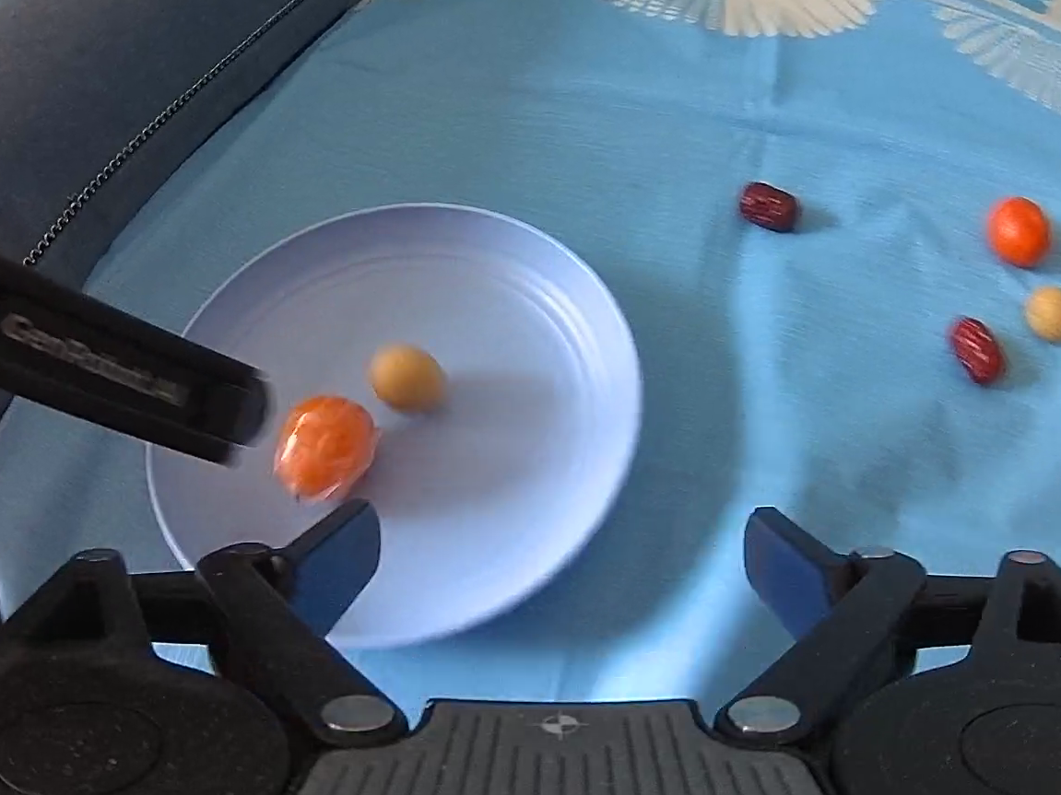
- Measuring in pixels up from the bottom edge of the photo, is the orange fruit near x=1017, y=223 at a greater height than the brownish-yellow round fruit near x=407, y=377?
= yes
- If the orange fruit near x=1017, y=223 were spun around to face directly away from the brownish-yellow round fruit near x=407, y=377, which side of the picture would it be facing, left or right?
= right
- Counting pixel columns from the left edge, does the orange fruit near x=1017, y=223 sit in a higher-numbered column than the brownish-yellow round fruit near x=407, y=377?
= yes
